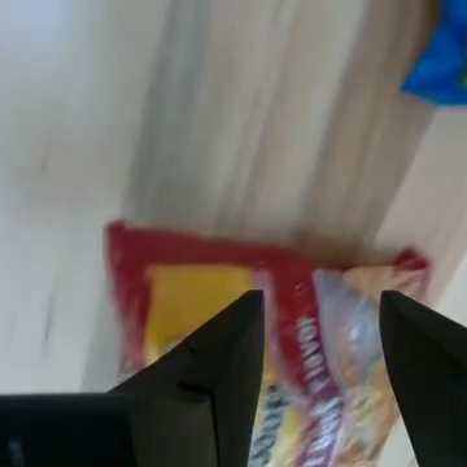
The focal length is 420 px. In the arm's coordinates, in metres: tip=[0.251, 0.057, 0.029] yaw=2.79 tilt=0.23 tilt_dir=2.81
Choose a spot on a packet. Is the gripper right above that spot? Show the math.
Packet: pixel (327, 409)
Spot straight below the gripper: (294, 264)
Gap right in the picture ≈ 0.007 m
Gap up in the picture ≈ -0.045 m
Picture right, in the arm's axes = (cos(yaw), sin(yaw)) = (cos(2.79), sin(2.79)) = (-0.939, 0.344)
Picture up, in the arm's axes = (-sin(yaw), cos(yaw)) = (-0.344, -0.939)
Move = gap right × picture right + gap up × picture up = 0.007 × (-0.939, 0.344) + (-0.045) × (-0.344, -0.939) = (0.009, 0.045) m
Goal = tip + move = (0.251, 0.057) + (0.009, 0.045) = (0.260, 0.102) m
Distance to move = √(0.009² + 0.045²) = 0.046 m
Lined up (within 0.02 m)? 0.046 ≥ 0.02, so no
